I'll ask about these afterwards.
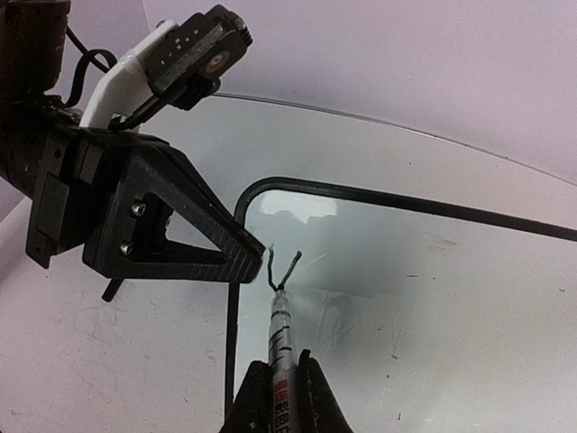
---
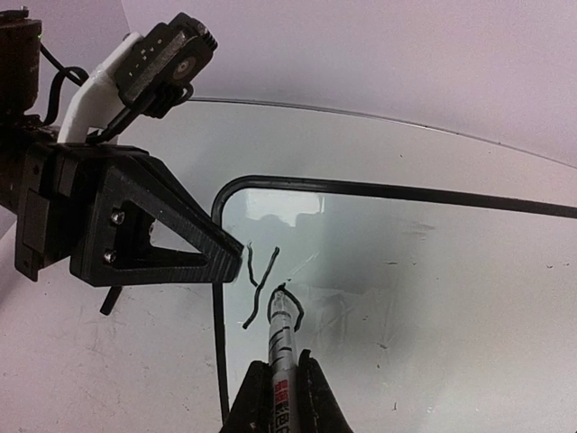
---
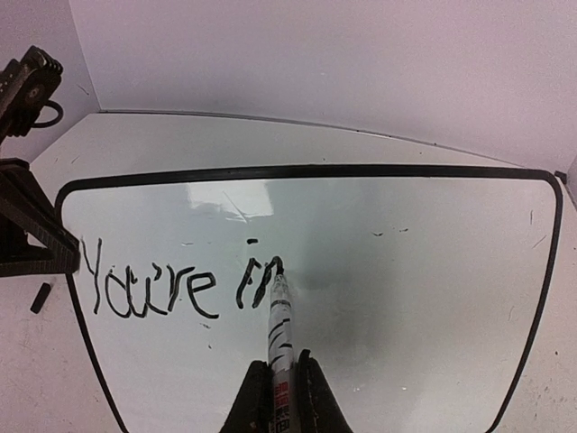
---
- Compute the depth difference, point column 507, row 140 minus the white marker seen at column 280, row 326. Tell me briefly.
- My estimate is 36.2 centimeters.
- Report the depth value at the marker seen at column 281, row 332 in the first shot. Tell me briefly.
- Maybe 11.2 centimeters.
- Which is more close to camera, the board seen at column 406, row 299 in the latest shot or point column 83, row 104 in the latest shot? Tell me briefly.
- The board seen at column 406, row 299 in the latest shot is closest.
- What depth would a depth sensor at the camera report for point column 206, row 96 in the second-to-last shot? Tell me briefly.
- Estimated at 71.0 centimeters.
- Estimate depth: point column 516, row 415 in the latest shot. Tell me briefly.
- Depth: 19.4 centimeters.
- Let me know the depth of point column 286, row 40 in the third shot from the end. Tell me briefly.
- That's 54.3 centimeters.
